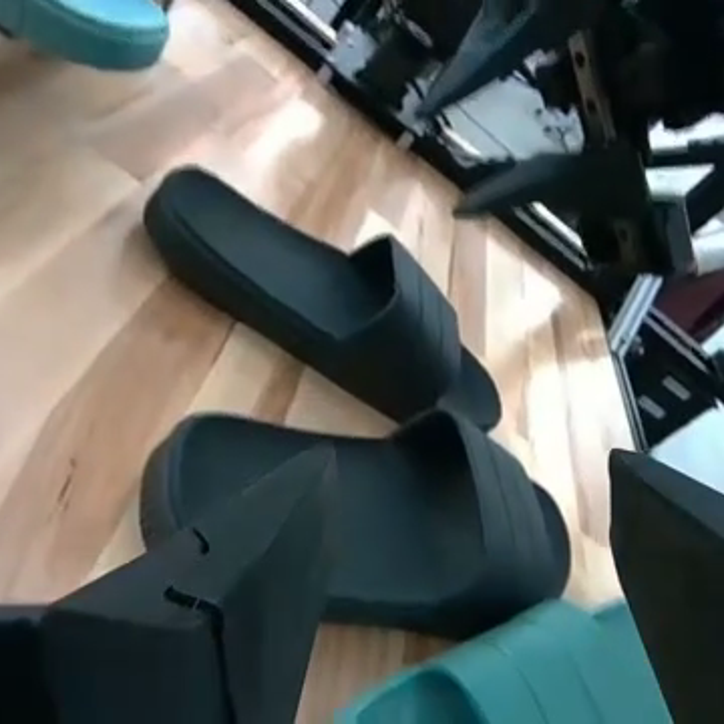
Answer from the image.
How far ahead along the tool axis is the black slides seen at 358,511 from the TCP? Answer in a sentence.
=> The black slides seen at 358,511 lies ahead of the gripper tips, along the gripper axis, by 6.6 inches.
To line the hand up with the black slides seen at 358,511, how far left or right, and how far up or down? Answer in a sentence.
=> Getting the TCP in line with the black slides seen at 358,511 takes 1.6 inches left and 4.4 inches down.
